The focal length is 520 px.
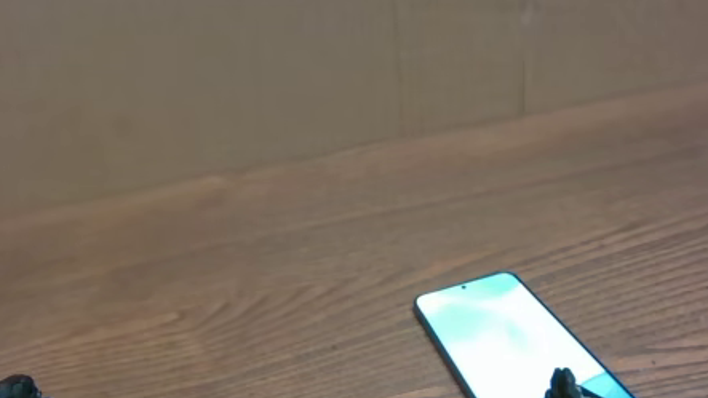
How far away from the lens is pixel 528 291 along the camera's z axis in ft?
1.176

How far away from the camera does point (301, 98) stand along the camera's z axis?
0.602 m

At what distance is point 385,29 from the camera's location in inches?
23.16

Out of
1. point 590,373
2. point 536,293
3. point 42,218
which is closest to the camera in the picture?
point 590,373

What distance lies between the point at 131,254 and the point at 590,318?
38.8cm

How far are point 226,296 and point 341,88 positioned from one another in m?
0.300

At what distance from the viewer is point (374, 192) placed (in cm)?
52.7

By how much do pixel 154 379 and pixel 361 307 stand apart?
15.2 cm

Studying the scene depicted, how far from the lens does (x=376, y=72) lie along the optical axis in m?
0.606

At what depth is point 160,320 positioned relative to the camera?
0.386 meters

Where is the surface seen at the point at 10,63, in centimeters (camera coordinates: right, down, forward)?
(-36.8, -14.7, 52.4)

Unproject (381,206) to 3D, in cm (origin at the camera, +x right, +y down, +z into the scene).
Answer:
(2.4, 0.8, 49.9)

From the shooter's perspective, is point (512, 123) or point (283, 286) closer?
point (283, 286)

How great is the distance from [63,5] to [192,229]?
0.882 ft

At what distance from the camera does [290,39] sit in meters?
0.572

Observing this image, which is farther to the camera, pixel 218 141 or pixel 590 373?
pixel 218 141

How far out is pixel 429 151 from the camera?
1.968ft

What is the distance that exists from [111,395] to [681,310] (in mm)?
368

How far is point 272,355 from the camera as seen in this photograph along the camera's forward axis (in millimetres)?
341

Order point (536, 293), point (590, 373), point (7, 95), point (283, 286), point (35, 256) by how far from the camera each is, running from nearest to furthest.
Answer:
point (590, 373) → point (536, 293) → point (283, 286) → point (35, 256) → point (7, 95)

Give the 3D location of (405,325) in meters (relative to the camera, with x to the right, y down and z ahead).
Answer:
(0.034, 0.086, 0.355)

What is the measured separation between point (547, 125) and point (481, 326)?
14.07 inches
